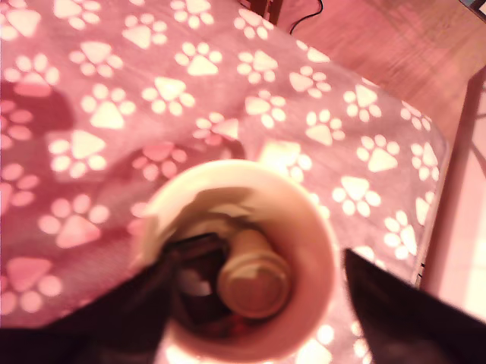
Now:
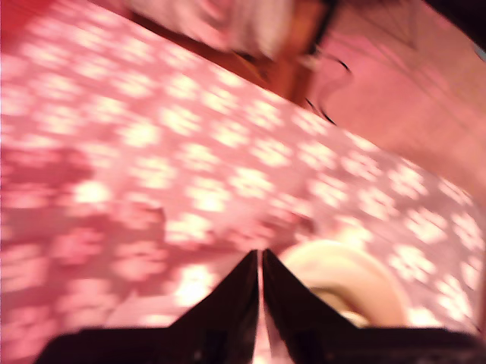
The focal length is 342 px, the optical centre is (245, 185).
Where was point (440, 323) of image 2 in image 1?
[383, 264]
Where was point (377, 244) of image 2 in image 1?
[317, 173]
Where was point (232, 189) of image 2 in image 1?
[140, 101]
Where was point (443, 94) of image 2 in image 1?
[414, 33]
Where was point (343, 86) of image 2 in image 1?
[312, 18]
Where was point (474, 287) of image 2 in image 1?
[424, 222]
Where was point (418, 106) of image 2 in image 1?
[388, 45]
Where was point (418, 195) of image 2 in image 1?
[371, 117]
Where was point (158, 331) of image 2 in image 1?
on the gripper
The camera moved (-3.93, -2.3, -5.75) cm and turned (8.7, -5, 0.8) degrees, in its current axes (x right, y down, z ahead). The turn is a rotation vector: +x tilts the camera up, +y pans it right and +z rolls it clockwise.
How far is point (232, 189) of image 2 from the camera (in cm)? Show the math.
In image 1: (140, 101)
Lens distortion: small
Without the rotation = (140, 101) rotated by (-8.7, 5, -0.8) degrees = (173, 157)
Disparity in x = 173 - 232 = -59 px
Pixels from centre = 173 - 245 = -72 px
Depth = (focal length · move right - pixels from centre · move ahead) / disparity = (342 · (-3.93) - (-72) · (-5.75)) / (-59) = (-1344.06 - 414) / (-59) = -1758.06 / (-59) = 29.8 cm
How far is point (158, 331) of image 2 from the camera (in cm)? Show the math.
In image 1: it moves with the camera, so can't triangulate
Depth ≈ 5.5 cm
